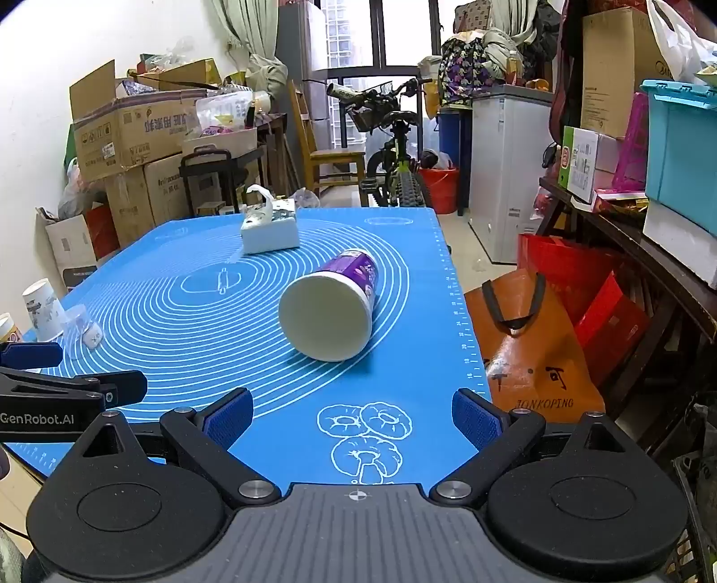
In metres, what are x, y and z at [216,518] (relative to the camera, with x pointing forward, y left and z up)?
(0.047, 0.024, -0.035)

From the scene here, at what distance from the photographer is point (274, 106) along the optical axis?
5.393ft

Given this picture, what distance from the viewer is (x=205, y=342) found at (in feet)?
1.070

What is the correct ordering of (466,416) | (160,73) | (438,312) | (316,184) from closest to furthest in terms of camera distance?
1. (466,416)
2. (438,312)
3. (160,73)
4. (316,184)

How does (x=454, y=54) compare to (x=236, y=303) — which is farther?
(x=454, y=54)

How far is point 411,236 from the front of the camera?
542mm

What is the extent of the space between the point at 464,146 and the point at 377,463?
2040 mm

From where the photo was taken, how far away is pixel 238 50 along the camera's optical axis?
145.2 centimetres

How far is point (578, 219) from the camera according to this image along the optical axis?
955 mm

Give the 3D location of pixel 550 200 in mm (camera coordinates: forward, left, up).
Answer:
(1023, -701, 418)

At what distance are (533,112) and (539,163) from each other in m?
0.219

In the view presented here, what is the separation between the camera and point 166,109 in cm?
80.7

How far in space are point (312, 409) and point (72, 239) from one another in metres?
1.283

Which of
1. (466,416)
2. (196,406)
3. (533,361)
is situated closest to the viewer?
(466,416)

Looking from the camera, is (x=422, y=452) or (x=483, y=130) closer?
(x=422, y=452)

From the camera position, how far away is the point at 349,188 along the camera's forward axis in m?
2.835

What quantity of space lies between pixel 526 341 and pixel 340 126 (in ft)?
9.412

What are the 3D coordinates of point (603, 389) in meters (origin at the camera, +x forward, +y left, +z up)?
(0.645, -0.605, -0.181)

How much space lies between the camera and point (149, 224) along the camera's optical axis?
905 mm

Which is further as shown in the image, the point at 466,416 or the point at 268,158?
the point at 268,158

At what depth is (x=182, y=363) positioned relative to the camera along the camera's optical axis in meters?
0.298

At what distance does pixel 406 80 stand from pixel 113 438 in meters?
3.226

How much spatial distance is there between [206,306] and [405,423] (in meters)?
0.286
